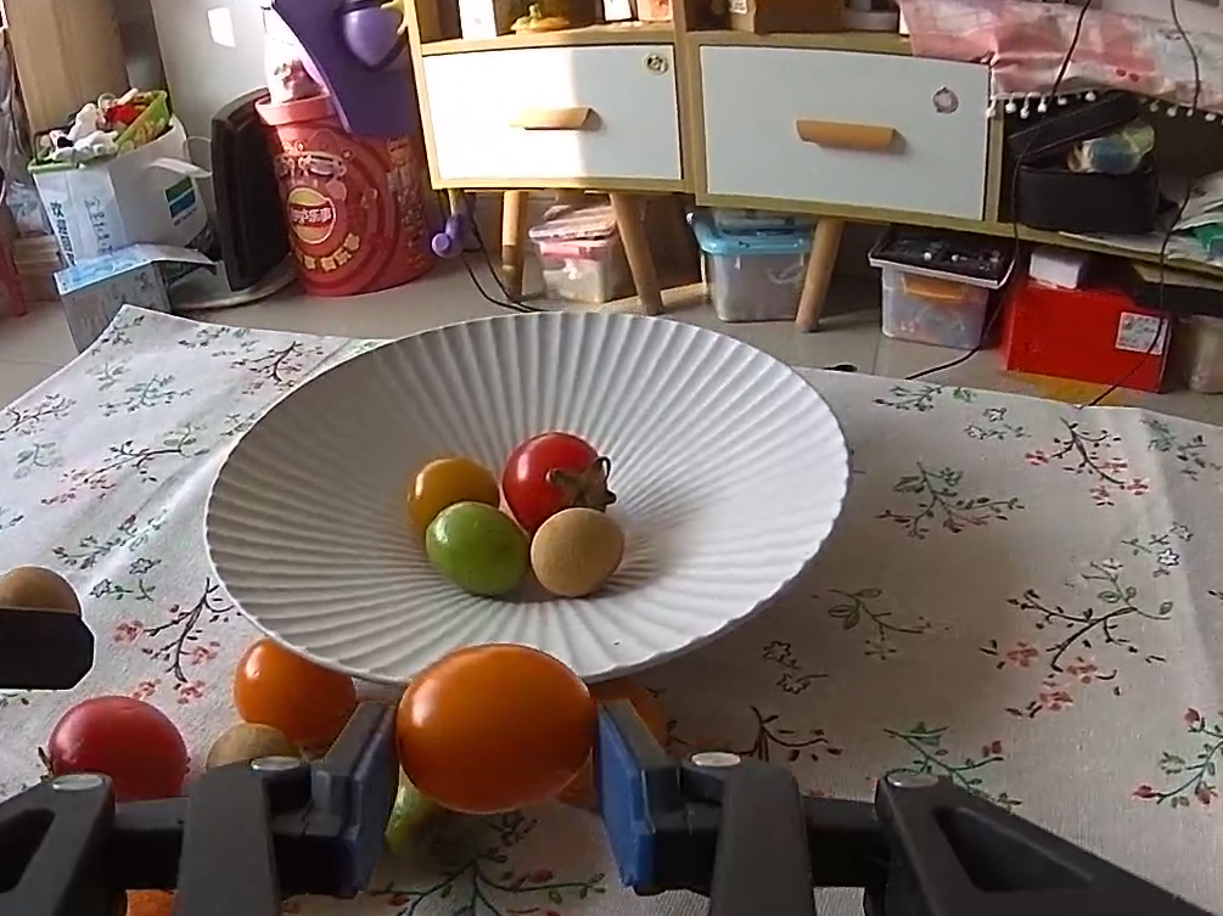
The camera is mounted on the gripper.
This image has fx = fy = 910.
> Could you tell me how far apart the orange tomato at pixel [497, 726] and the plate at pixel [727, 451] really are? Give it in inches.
7.7 inches
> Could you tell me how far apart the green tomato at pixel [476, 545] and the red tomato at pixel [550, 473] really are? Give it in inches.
1.3 inches
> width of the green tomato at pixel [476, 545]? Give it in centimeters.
3.3 centimeters
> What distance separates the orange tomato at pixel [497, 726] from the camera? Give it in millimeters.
136 millimeters
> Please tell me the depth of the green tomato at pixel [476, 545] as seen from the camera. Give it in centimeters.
27.9 centimeters
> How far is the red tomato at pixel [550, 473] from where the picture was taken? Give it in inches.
11.2 inches
